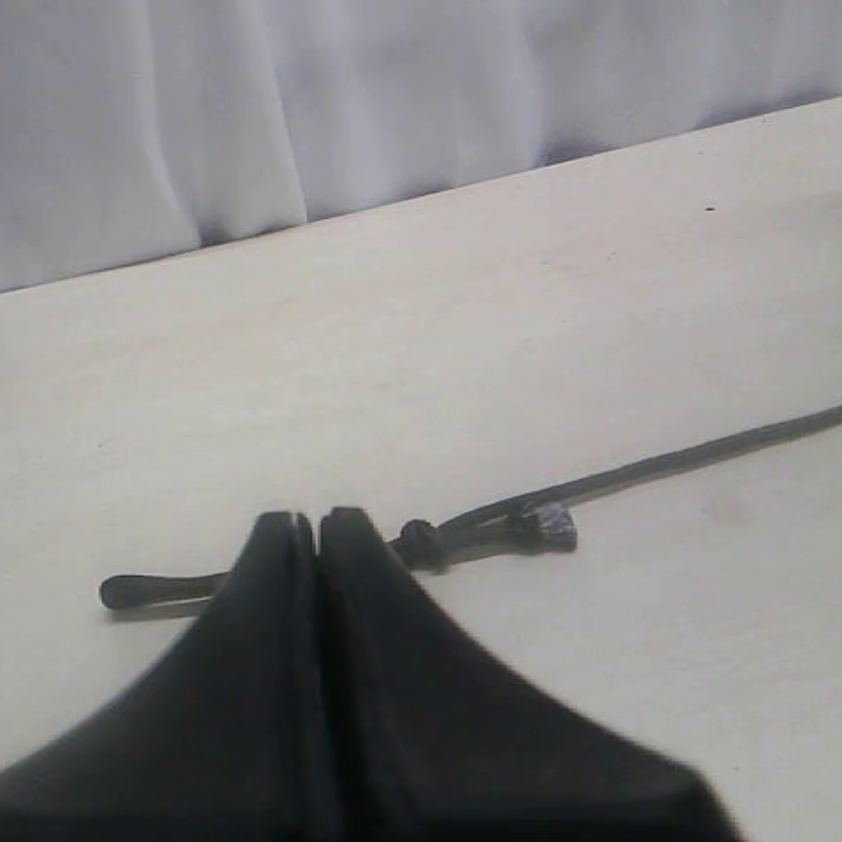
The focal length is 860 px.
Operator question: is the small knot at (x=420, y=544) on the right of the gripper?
Yep.
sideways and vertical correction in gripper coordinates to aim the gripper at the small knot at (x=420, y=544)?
46 millimeters right, 124 millimeters down.
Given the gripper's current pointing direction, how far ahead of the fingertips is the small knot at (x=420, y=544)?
222 millimeters.
